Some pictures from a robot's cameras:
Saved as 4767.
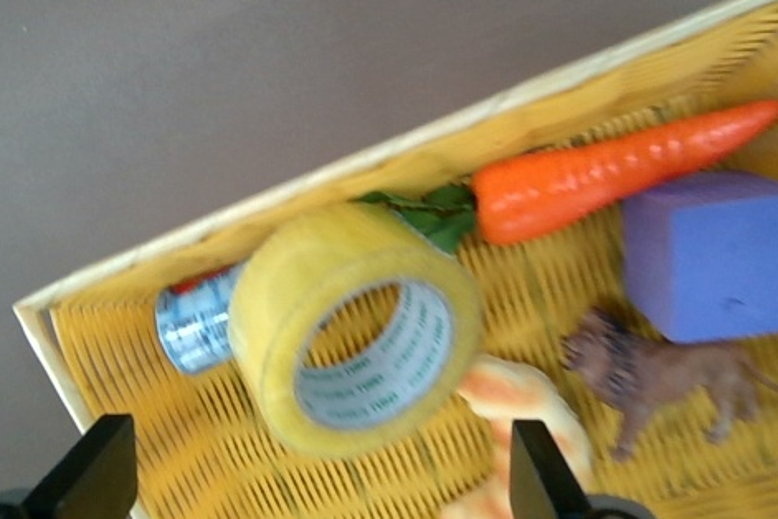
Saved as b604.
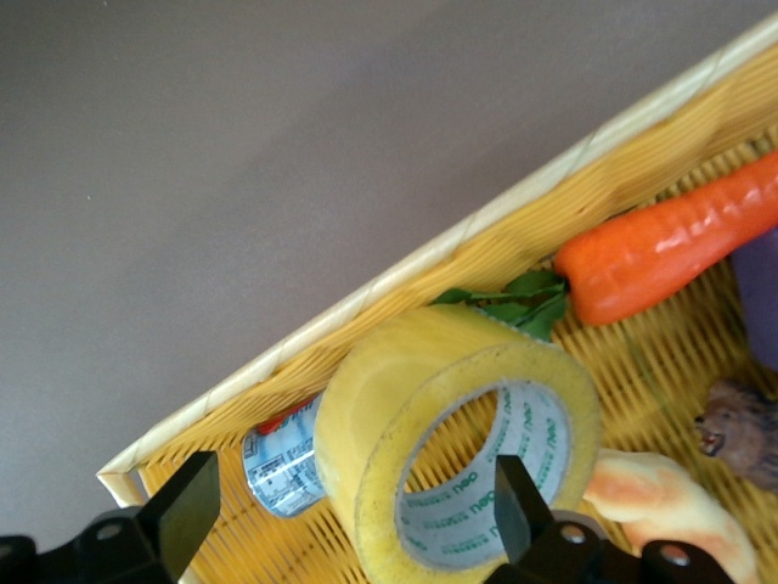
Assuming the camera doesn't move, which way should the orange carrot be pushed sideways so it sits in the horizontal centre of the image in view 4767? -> left
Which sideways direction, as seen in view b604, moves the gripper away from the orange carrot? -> left
